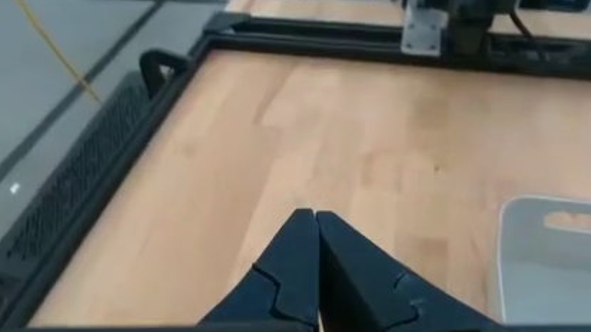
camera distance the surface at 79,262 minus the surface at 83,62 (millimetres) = -1805
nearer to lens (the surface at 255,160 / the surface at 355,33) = surface at 255,160
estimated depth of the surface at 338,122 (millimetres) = 566
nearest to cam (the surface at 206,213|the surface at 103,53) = surface at 206,213
